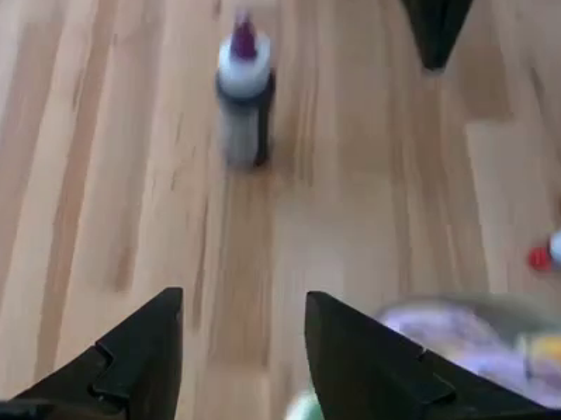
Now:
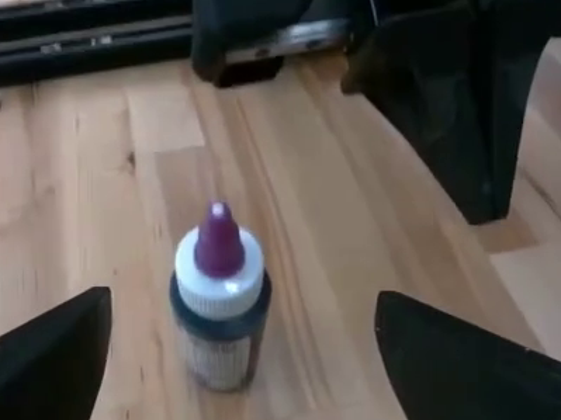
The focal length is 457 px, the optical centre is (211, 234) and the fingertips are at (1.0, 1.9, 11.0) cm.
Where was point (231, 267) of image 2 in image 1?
[248, 56]
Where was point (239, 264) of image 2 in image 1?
[254, 56]
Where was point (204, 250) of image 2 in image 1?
[235, 47]
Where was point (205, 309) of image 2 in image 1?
[232, 88]
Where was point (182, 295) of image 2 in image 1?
[220, 81]
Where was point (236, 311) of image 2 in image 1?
[250, 93]
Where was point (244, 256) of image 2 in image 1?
[257, 53]
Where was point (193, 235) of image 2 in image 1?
[233, 41]
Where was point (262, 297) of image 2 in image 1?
[268, 86]
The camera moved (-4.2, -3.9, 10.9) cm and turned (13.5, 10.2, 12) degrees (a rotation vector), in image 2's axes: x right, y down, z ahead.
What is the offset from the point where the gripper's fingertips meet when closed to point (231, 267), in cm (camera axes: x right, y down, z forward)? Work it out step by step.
Match in image 1: (248, 56)
Lens distortion: small
Without the rotation = (248, 56) rotated by (-13.5, -10.2, -12) degrees = (142, 175)
Disparity in y = 175 - 267 = -92 px
Pixels from centre = 175 - 234 = -59 px
Depth = (focal length × move down - pixels from centre × move ahead) / disparity = (457 × (-3.9) - (-59) × 10.9) / (-92) = (-1782.3 - (-643.1)) / (-92) = -1139.2 / (-92) = 12.4 cm
Right of the camera = (x - centre x) × depth / focal length = (231 - 211) × 12.4 / 457 = 0.5 cm
Down from the camera = (y - centre y) × depth / focal length = (267 - 234) × 12.4 / 457 = 0.9 cm
Offset = (right, down, depth) - fingertips = (0.5, 0.9, 12.4) - (1.0, 1.9, 11.0) = (-0.5, -1.0, 1.4) cm
Between the fingers? no
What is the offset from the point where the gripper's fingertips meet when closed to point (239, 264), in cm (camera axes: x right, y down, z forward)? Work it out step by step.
Match in image 1: (254, 56)
Lens distortion: small
Without the rotation = (254, 56) rotated by (-13.5, -10.2, -12) degrees = (147, 174)
Disparity in x = 147 - 239 = -92 px
Pixels from centre = 147 - 211 = -64 px
Depth = (focal length × move right - pixels from centre × move ahead) / disparity = (457 × (-4.2) - (-64) × 10.9) / (-92) = (-1919.4 - (-697.6)) / (-92) = -1221.8 / (-92) = 13.3 cm
Right of the camera = (x - centre x) × depth / focal length = (239 - 211) × 13.3 / 457 = 0.8 cm
Down from the camera = (y - centre y) × depth / focal length = (264 - 234) × 13.3 / 457 = 0.9 cm
Offset = (right, down, depth) - fingertips = (0.8, 0.9, 13.3) - (1.0, 1.9, 11.0) = (-0.2, -1.0, 2.3) cm
Between the fingers? no
